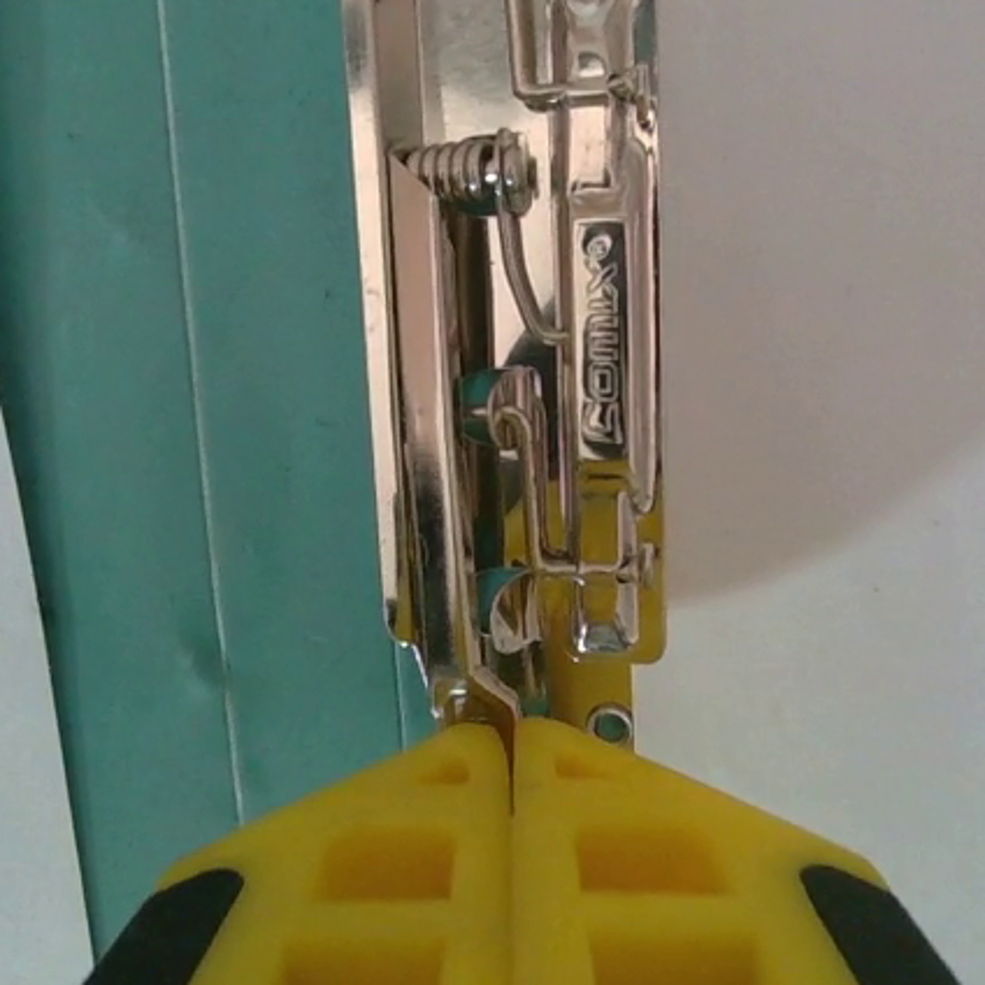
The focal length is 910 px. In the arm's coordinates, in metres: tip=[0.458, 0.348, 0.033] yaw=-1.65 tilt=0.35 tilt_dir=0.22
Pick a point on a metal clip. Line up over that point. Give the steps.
Metal clip: pixel (584, 342)
Going straight down, the gripper lands at: (530, 729)
Error right in the image ≈ 0.007 m
Error up in the image ≈ 0.044 m
Image right, in the arm's axes = (cos(yaw), sin(yaw)) = (cos(-1.65), sin(-1.65)) = (-0.079, -0.997)
Image up, in the arm's axes = (-sin(yaw), cos(yaw)) = (0.997, -0.079)
Move = error right · image right + error up · image up = 0.007 · (-0.079, -0.997) + 0.044 · (0.997, -0.079) = (0.043, -0.010) m
New position = tip + move = (0.458, 0.348) + (0.043, -0.010) = (0.501, 0.338) m
Length of the move = √(0.043² + (-0.010)²) = 0.044 m
Lined up before the move (within 0.02 m)? 0.044 ≥ 0.02, so no
